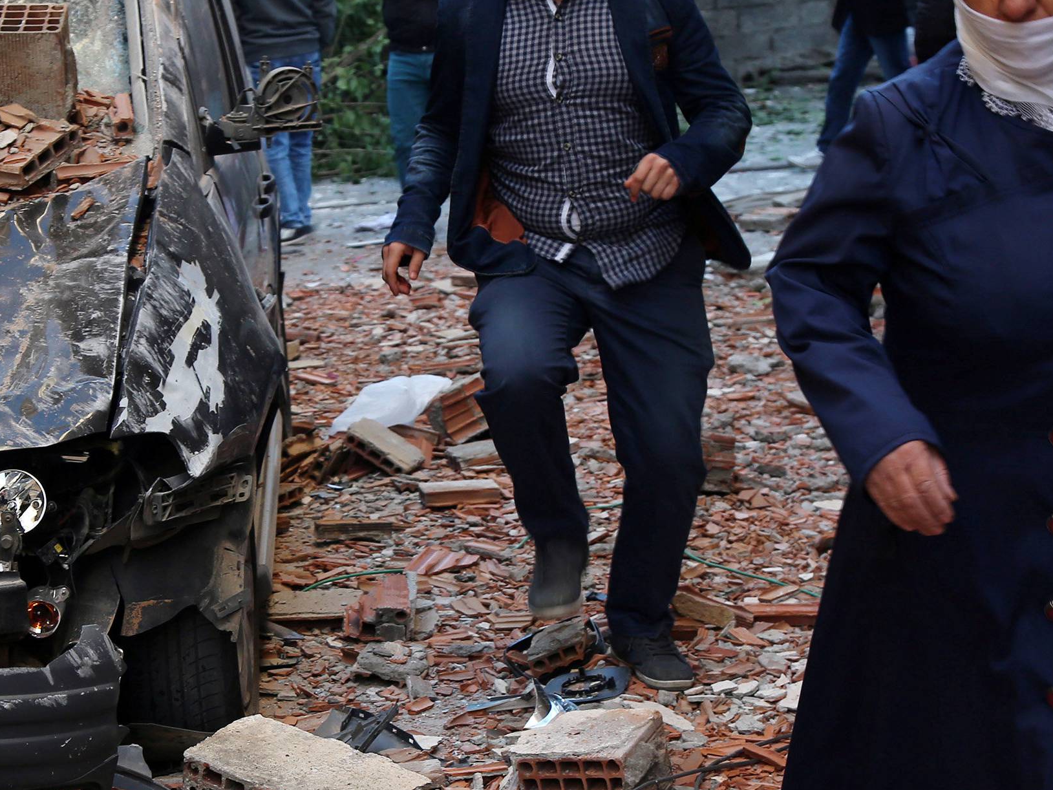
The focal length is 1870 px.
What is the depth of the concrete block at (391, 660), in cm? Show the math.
Opposite edges: (357, 655), (428, 667)
Physical span ≈ 21.0 cm
Span in pixels = √((428 - 357)² + (667 - 655)²) = 72 px
Depth = focal length · physical span / span in pixels = 1870 · 21.0 / 72 = 545.4 cm
